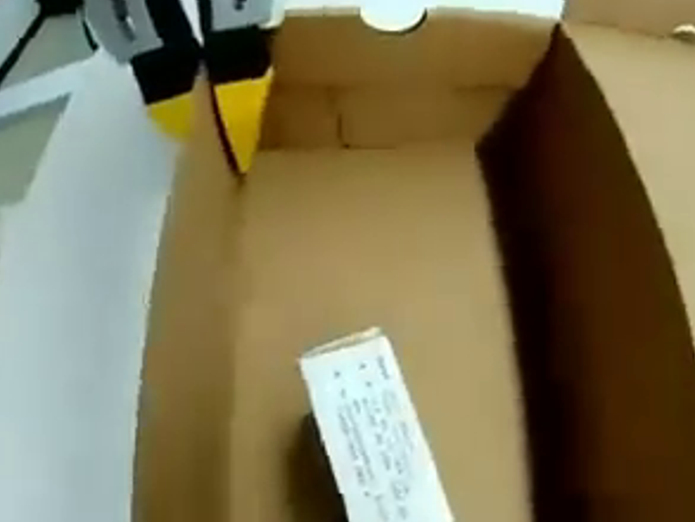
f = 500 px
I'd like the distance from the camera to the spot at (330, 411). ~12.9 cm
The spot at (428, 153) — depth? ~26.4 cm
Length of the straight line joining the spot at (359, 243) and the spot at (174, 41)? ~12.3 cm
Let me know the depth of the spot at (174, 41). ~17.0 cm
